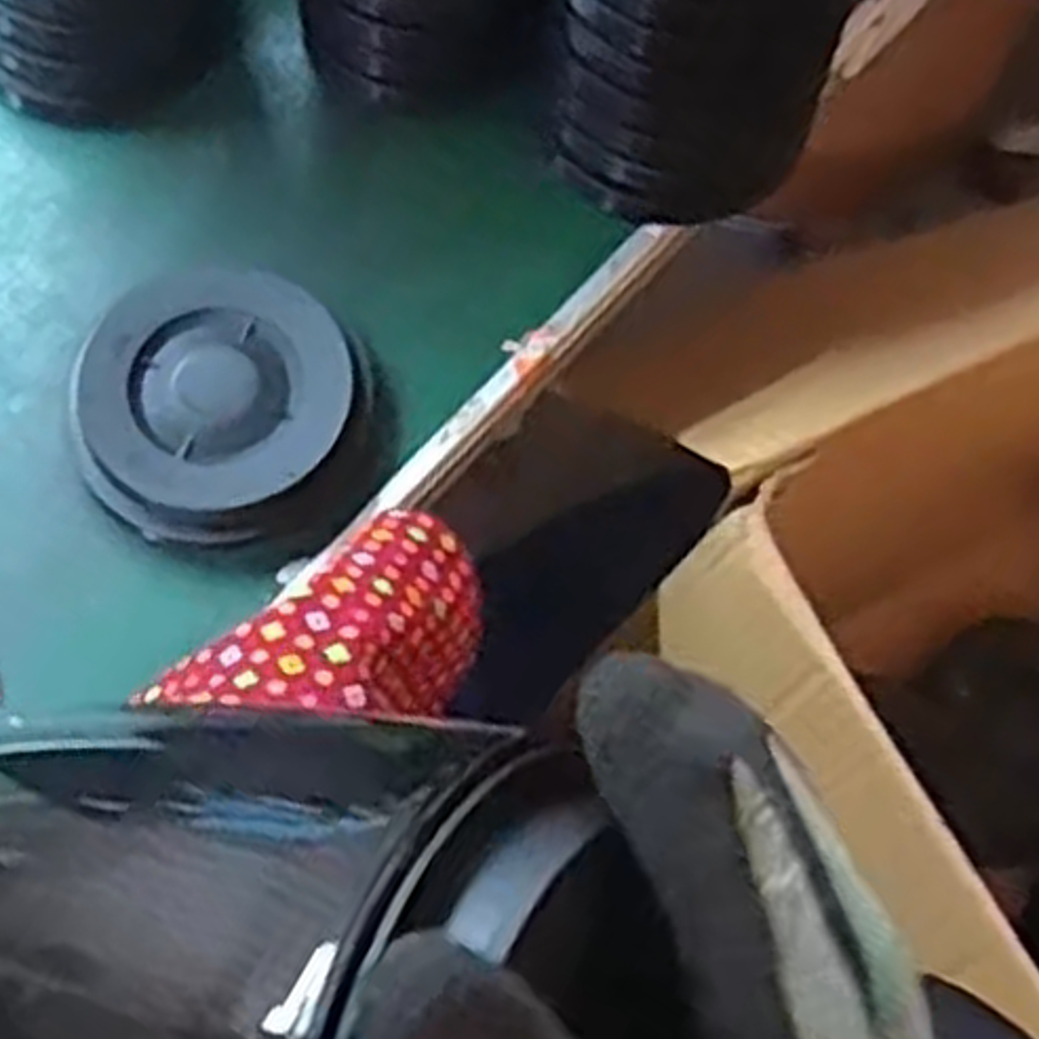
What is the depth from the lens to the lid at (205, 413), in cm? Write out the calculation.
Opposite edges: (68, 407), (376, 407)
Real span across the line of sight ≈ 12.4 cm
Apparent span = 376 - 68 = 308 px
Focal length ≈ 1510 px
Distance = focal length · real span / apparent span = 1510 · 12.4 / 308 = 60.8 cm
